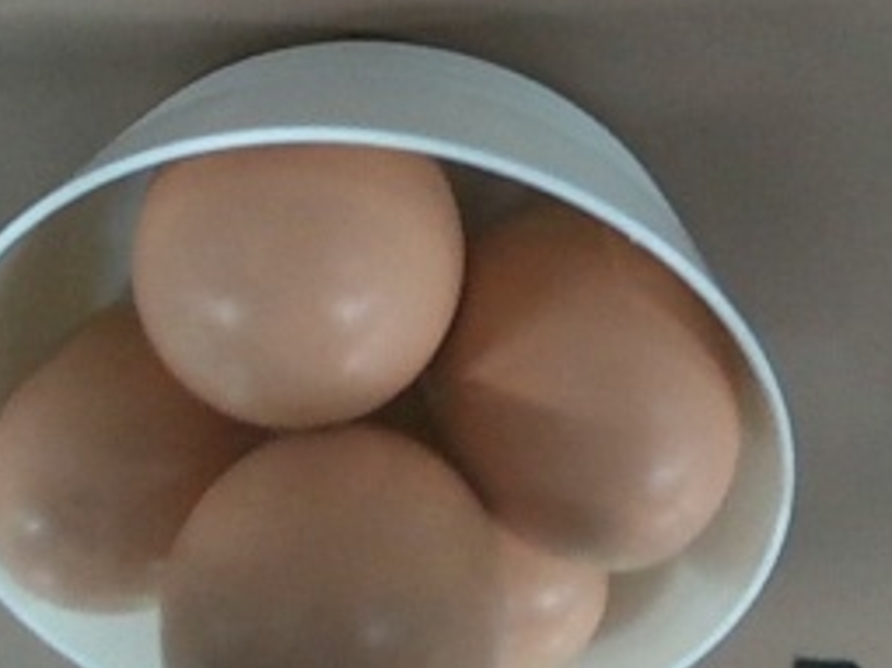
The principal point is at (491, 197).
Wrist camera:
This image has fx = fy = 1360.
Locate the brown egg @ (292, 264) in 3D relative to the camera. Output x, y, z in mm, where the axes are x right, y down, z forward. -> (-23, 8, 156)
